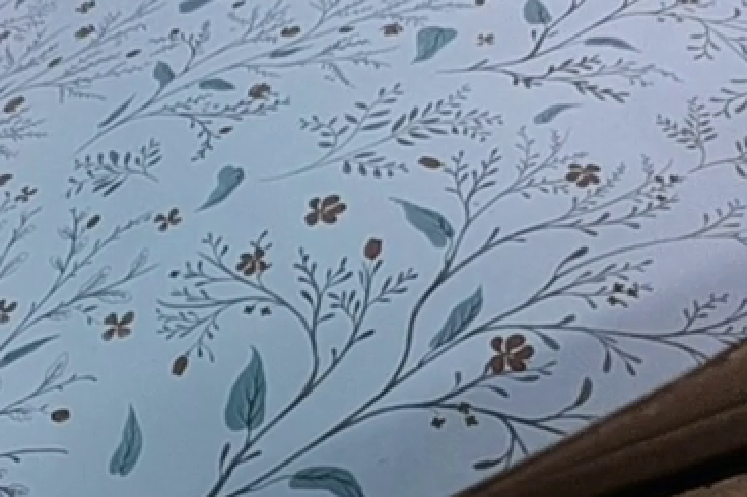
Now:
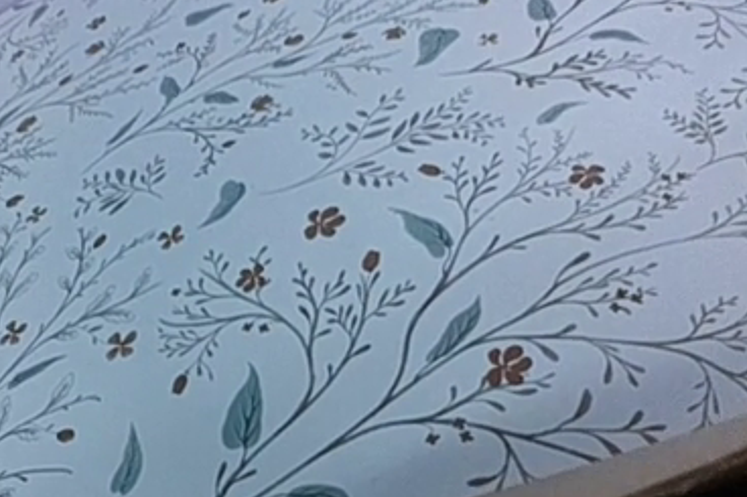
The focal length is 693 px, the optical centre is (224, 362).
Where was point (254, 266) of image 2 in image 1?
[255, 251]
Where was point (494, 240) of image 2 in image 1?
[494, 232]
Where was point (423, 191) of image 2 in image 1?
[423, 183]
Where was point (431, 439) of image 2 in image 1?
[436, 422]
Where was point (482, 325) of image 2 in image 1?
[484, 314]
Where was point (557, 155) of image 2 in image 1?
[554, 153]
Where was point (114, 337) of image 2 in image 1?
[110, 318]
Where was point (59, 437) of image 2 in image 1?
[54, 417]
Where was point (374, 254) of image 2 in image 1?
[376, 242]
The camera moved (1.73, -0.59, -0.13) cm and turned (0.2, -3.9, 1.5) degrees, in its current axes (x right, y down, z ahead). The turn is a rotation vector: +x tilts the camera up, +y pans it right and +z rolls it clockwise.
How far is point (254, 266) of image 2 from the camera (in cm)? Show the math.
Match in image 1: (255, 251)
Lens distortion: small
Without the rotation = (255, 251) rotated by (-0.2, 3.9, -1.5) degrees = (300, 252)
Disparity in x = 300 − 254 = 46 px
Pixels from centre = 300 − 224 = 76 px
Depth = (focal length × move right − pixels from centre × move ahead) ÷ disparity = (693 × 1.73 − 76 × (-0.13)) ÷ 46 = (1198.89 − (-9.88)) ÷ 46 = 1208.77 ÷ 46 = 26.3 cm
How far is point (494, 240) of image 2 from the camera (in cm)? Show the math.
Match in image 1: (494, 232)
Lens distortion: too large to triangulate
Depth ≈ 23.2 cm
